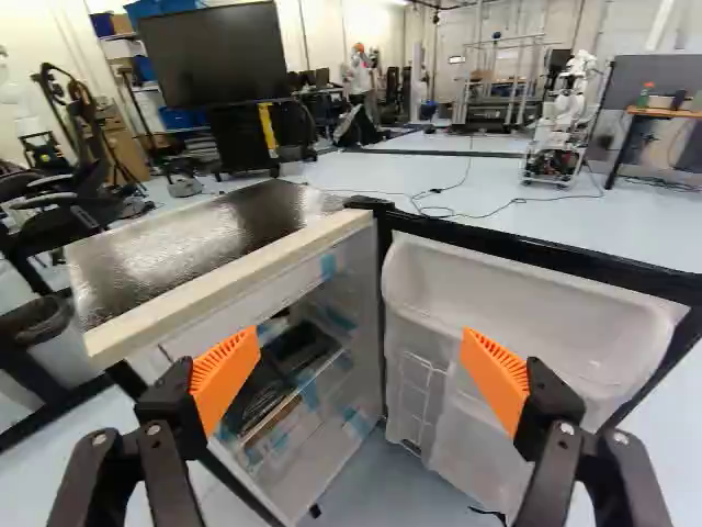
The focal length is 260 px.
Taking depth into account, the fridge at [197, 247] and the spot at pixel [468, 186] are 3.10 meters apart.
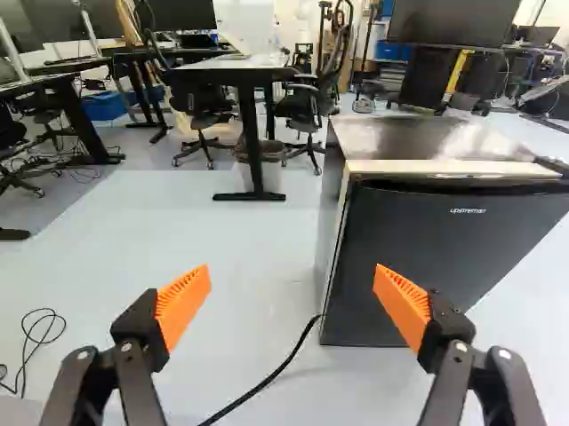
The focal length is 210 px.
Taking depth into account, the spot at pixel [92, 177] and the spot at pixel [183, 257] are 1.64 meters apart.
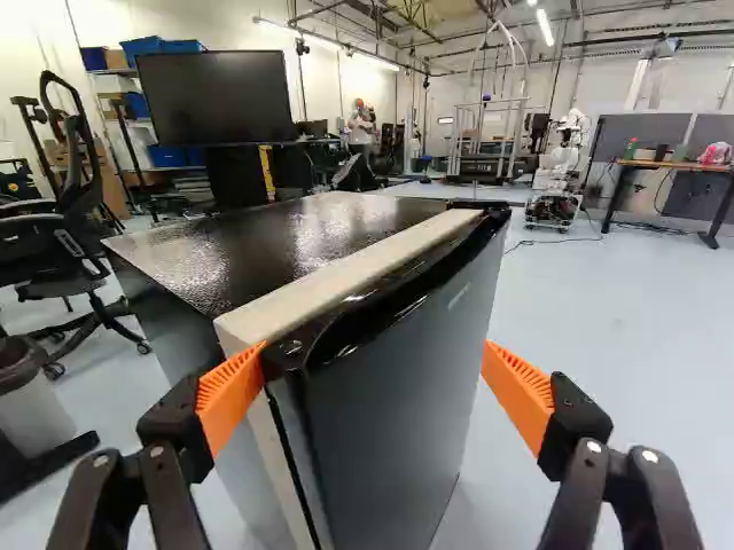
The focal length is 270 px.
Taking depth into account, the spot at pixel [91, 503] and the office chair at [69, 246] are 1.51 meters apart.
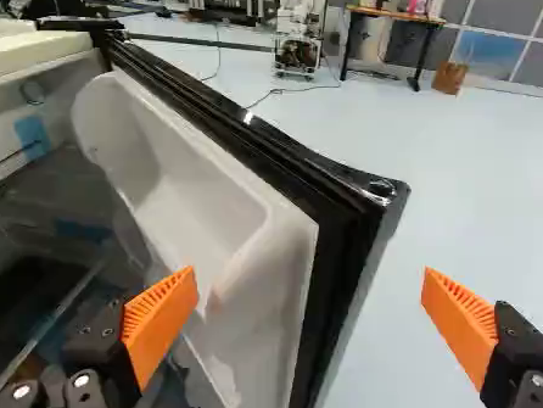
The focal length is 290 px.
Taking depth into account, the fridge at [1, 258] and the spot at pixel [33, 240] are 0.06 meters apart.
